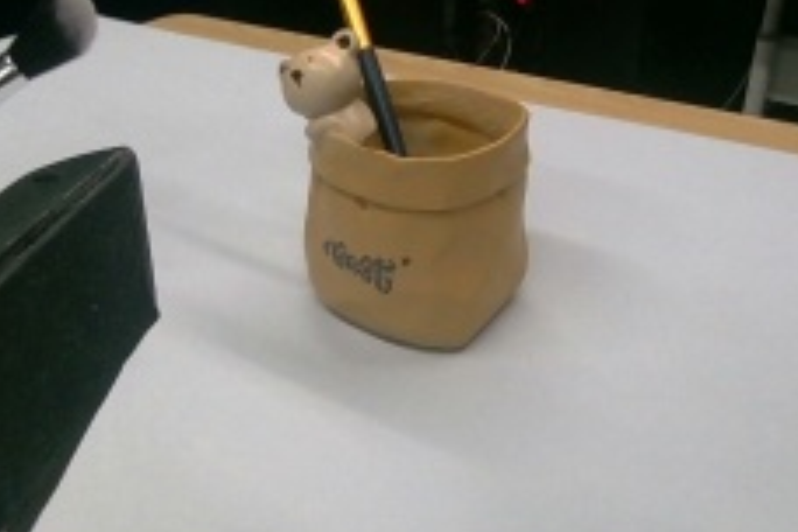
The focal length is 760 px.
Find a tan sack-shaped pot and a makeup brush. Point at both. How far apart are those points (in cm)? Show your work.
Tan sack-shaped pot: pixel (414, 229), depth: about 24.7 cm
Makeup brush: pixel (379, 96), depth: about 28.0 cm
Offset in the image plane: about 4.8 cm
Depth offset = 28.0 - 24.7 = 3.3 cm
Distance = sqrt(offset in the image plane^2 + depth offset^2) = sqrt(4.8^2 + 3.3^2) = 5.8 cm
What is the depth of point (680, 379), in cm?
25.7
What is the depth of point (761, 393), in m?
0.25
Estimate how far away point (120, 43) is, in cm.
59.8
